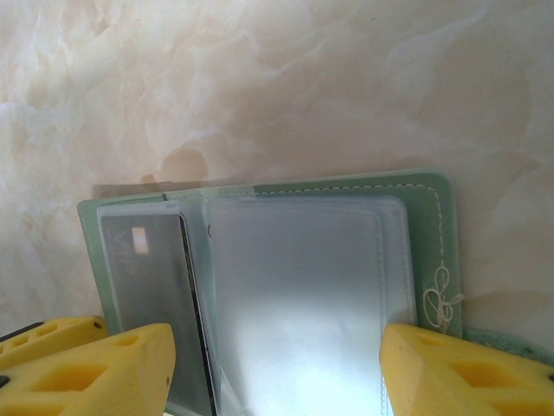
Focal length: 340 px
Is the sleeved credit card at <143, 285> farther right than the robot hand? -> Nope
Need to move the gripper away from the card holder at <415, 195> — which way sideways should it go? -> Left
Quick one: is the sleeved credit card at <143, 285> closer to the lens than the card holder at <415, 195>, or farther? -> Farther
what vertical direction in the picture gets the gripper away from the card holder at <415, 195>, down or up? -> Down
